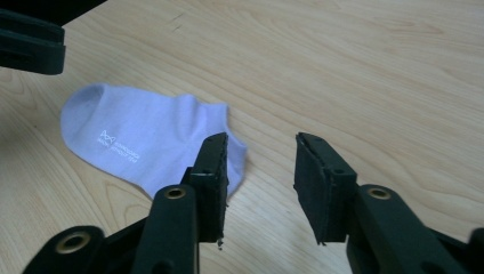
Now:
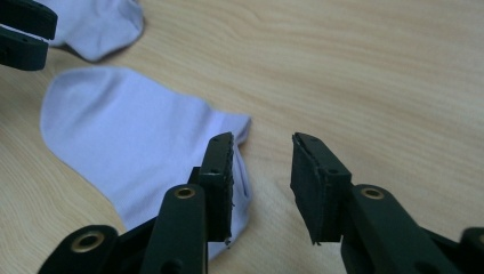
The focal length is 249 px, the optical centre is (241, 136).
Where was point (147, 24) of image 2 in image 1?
[248, 161]
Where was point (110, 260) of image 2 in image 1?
on the gripper
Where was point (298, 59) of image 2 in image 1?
out of view
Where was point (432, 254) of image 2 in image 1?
on the gripper
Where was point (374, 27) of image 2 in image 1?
out of view
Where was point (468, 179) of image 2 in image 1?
out of view
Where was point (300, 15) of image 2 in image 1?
out of view
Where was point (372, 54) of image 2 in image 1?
out of view
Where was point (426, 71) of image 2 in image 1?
out of view
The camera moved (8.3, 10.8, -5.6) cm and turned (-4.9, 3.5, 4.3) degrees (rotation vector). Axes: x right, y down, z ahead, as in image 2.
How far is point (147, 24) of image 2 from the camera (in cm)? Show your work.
Match in image 1: (248, 161)
Lens distortion: small
Without the rotation = (248, 161) rotated by (4.9, -3.5, -4.3) degrees = (234, 140)
Shift in y = 140 - 24 = 116 px
Pixels from centre = 140 - 136 = 4 px
Depth = (focal length * move down - pixels from centre * move ahead) / shift = (249 * 10.8 - 4 * (-5.6)) / 116 = (2689.2 - (-22.4)) / 116 = 2711.6 / 116 = 23.4 cm
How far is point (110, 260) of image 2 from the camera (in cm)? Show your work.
Match in image 1: it moves with the camera, so can't triangulate
Depth: about 5.1 cm
